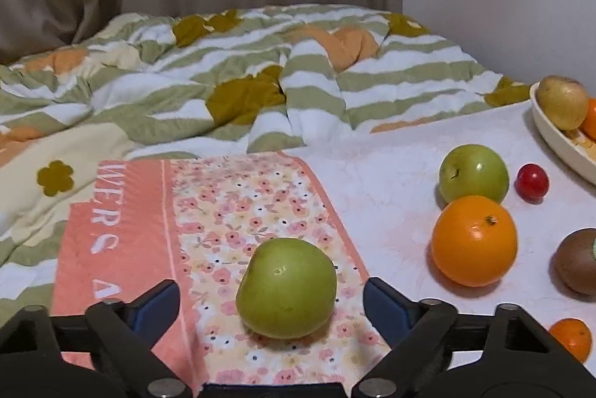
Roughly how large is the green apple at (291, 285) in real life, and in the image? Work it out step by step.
True span ≈ 5.2 cm
Edge pixels: (271, 338), (308, 242)
Span in the image = √((308 - 271)² + (338 - 242)²) = 103 px
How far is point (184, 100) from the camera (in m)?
0.67
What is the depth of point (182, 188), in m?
0.27
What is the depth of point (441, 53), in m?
0.85
